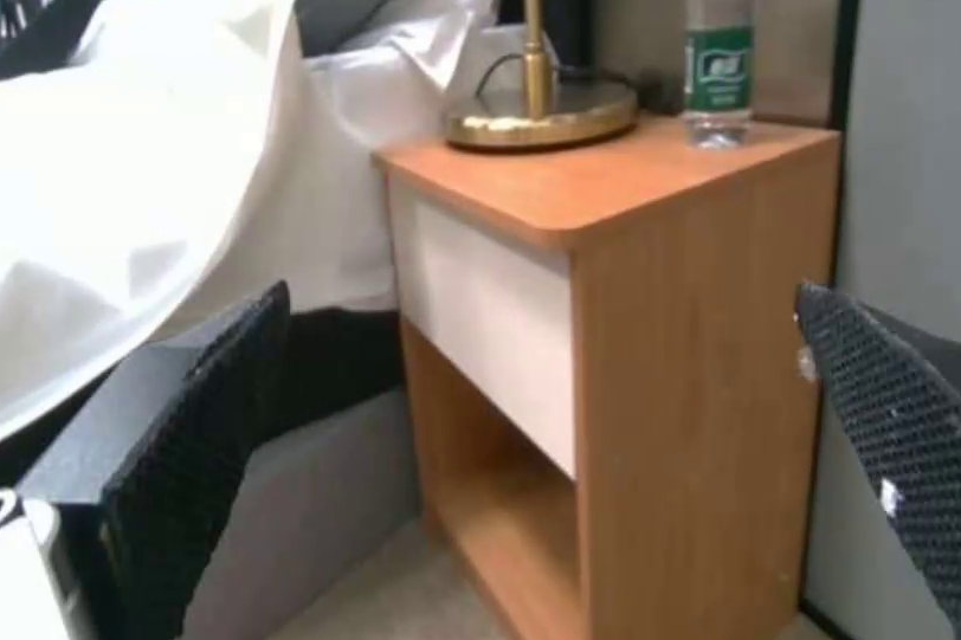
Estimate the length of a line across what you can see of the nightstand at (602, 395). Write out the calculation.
Physical size: about 50.5 cm
Edge pixels: (410, 395), (817, 395)
Size in the image = 817 - 410 = 407 px
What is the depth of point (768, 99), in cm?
62.3
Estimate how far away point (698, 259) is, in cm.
47.3
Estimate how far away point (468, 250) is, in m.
0.551
